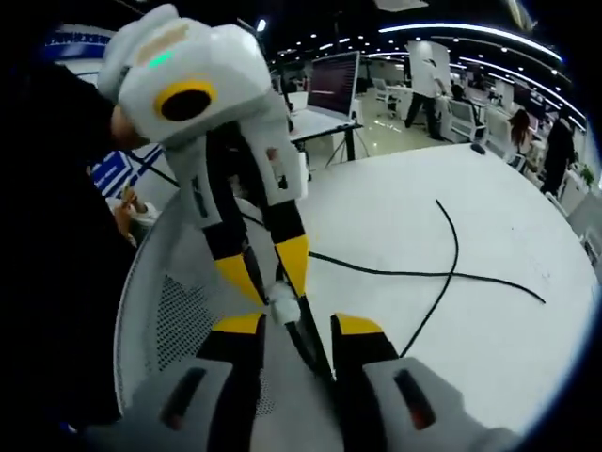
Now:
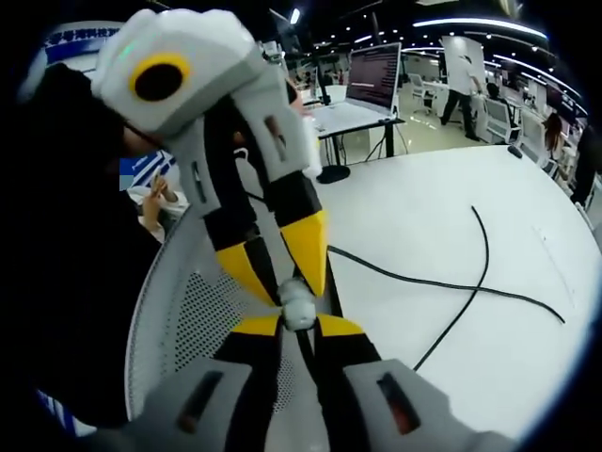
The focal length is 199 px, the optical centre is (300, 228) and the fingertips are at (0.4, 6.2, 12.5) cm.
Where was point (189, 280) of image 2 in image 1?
[164, 284]
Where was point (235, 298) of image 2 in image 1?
[209, 300]
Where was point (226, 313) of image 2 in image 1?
[201, 313]
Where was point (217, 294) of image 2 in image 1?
[191, 296]
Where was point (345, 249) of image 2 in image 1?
[317, 251]
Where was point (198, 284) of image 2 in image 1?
[173, 289]
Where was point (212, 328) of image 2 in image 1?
[188, 329]
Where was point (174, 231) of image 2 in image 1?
[148, 240]
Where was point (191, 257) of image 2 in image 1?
[164, 264]
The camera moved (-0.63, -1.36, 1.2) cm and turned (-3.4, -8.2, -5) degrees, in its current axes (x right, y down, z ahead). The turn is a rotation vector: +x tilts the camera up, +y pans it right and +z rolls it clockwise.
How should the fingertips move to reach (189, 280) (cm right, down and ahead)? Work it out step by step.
Same point in image 1: (164, 284)
Lens distortion: too large to triangulate
Depth by eye ≈ 15.3 cm
Right of the camera ≈ -9.9 cm
Down from the camera ≈ 4.6 cm
Offset = (right, down, depth) - fingertips = (-9.9, 4.6, 15.3) - (0.4, 6.2, 12.5) = (-10.3, -1.6, 2.8) cm
Would closing now pinch that exact spot? no
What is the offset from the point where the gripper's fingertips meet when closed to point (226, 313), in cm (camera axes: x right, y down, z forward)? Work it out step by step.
Same point in image 1: (201, 313)
Lens distortion: too large to triangulate
Depth by eye ≈ 16.9 cm
Right of the camera ≈ -7.1 cm
Down from the camera ≈ 8.1 cm
Offset = (right, down, depth) - fingertips = (-7.1, 8.1, 16.9) - (0.4, 6.2, 12.5) = (-7.5, 1.9, 4.4) cm
Would closing now pinch that exact spot? no
